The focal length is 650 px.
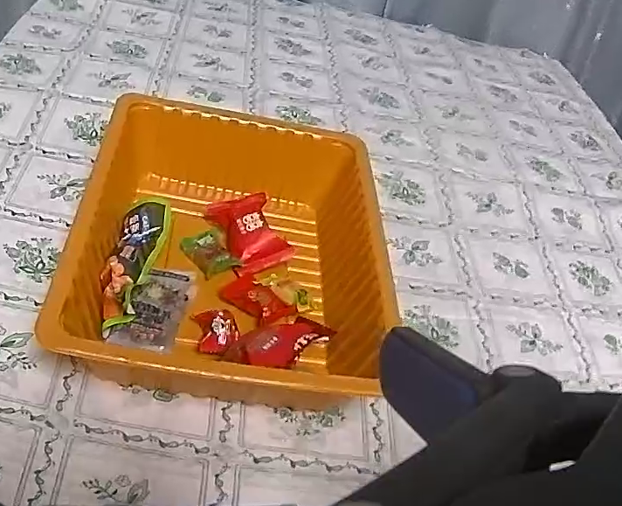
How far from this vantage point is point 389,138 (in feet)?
2.33

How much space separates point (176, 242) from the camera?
1.666 feet

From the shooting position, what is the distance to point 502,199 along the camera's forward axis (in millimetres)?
678

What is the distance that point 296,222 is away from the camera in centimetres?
56.6

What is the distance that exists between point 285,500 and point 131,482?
0.302 ft

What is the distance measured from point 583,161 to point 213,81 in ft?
1.59

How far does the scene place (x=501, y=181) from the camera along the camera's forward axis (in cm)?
70.2

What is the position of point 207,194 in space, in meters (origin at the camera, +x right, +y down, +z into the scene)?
(-0.090, -0.051, 0.559)

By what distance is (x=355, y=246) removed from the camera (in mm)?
489

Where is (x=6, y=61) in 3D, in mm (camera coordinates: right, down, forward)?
(-324, -205, 624)

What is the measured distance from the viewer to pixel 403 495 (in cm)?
7.2

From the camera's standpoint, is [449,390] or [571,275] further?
[571,275]

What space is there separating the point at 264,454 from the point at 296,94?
44.8 cm

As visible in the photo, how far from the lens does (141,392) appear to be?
1.313 ft

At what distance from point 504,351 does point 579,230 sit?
0.24 metres

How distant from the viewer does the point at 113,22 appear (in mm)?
747

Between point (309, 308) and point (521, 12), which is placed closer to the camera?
point (309, 308)

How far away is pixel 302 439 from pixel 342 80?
496 millimetres

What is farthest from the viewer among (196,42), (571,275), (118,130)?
(196,42)

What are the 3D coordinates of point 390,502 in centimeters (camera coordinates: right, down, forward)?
(1.0, 2.8, 7.1)

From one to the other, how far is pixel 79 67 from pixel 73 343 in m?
0.42

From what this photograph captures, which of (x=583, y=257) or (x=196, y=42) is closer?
(x=583, y=257)

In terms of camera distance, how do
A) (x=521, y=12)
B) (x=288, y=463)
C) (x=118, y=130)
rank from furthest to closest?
(x=521, y=12) > (x=118, y=130) > (x=288, y=463)
